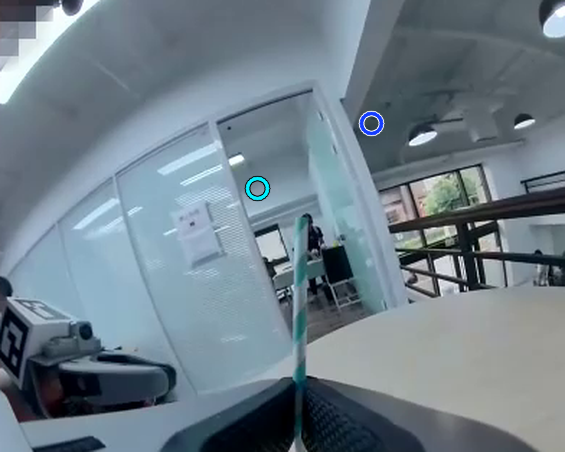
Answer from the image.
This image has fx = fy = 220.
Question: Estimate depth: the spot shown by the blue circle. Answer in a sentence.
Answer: Measured from the camera, the spot shown by the blue circle is 428 cm away.

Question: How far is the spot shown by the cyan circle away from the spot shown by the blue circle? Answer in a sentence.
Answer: The vector from the spot shown by the cyan circle to the spot shown by the blue circle has a length of 275 cm.

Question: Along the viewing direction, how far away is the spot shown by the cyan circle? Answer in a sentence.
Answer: The picture puts the spot shown by the cyan circle at a depth of 450 cm.

